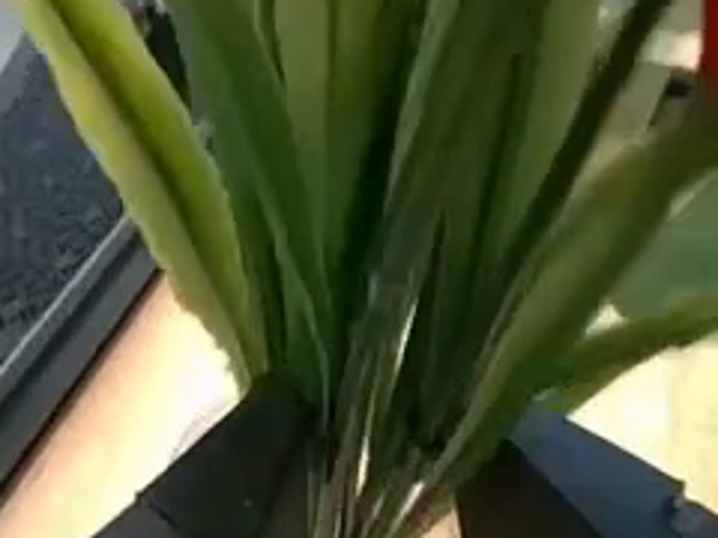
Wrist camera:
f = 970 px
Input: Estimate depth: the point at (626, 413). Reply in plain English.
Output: The camera sees the point at (626, 413) at a depth of 14.8 inches.
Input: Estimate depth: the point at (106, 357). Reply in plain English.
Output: The camera sees the point at (106, 357) at a depth of 13.4 inches.
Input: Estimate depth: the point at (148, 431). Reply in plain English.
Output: The camera sees the point at (148, 431) at a depth of 12.6 inches.
